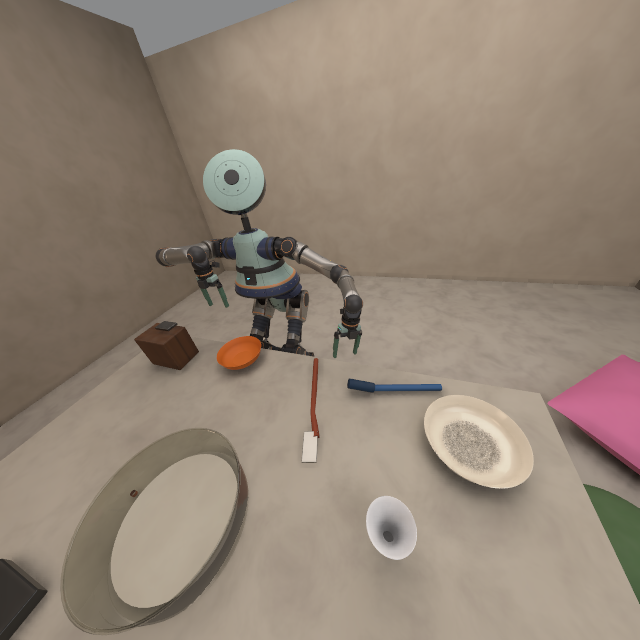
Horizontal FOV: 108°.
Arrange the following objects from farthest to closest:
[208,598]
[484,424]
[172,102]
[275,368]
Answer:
1. [172,102]
2. [275,368]
3. [484,424]
4. [208,598]

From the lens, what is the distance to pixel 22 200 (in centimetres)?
176.4

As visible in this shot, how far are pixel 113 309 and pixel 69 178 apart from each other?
117.5 centimetres

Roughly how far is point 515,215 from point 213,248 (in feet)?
8.871

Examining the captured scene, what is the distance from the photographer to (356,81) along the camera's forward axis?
6.666 ft

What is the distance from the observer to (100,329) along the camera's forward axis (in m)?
2.307

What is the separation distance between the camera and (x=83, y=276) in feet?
7.034

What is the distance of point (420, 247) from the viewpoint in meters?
2.667

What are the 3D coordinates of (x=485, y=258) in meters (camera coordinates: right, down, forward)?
(1.796, -0.667, 2.523)

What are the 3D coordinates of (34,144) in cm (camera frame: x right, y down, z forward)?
(-219.9, -135.2, 179.1)

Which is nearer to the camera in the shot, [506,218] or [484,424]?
[484,424]

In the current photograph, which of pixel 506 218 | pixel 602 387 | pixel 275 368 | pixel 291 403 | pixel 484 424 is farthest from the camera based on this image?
pixel 506 218

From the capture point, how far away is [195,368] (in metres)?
1.176

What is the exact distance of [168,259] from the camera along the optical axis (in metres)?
0.983

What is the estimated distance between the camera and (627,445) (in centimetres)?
104.9

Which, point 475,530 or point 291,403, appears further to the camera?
point 291,403

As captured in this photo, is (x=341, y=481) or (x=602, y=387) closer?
(x=341, y=481)

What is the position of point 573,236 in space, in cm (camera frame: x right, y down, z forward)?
(237.9, -78.4, 218.3)

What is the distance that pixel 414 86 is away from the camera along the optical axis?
1940 millimetres

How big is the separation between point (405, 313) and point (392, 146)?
1600 mm

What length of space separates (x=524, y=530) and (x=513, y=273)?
271.6 cm

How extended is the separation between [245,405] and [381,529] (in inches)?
24.60

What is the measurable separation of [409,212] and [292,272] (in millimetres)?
1823
